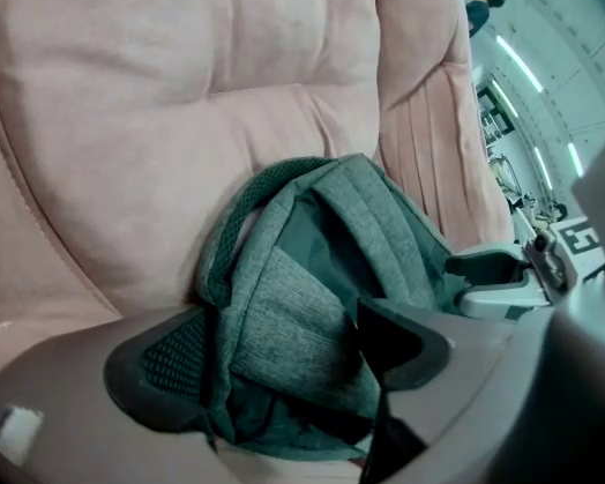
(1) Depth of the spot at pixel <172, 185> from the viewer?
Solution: 7 centimetres
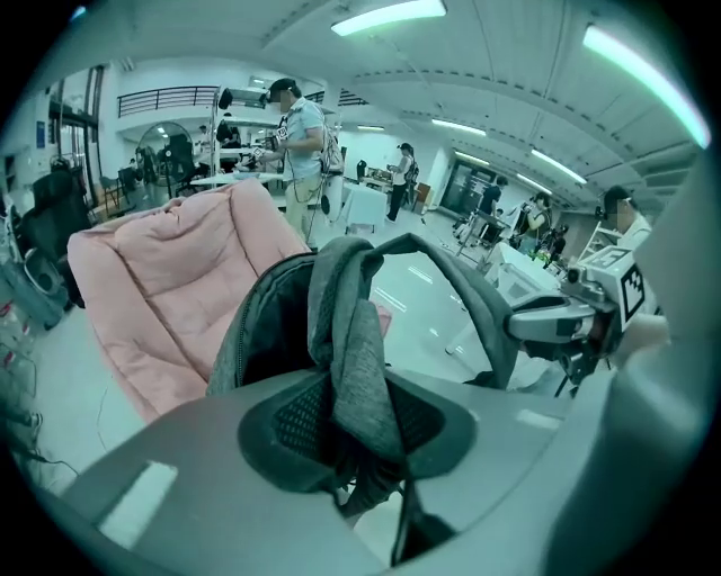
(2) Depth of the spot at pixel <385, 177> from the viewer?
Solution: 355 centimetres
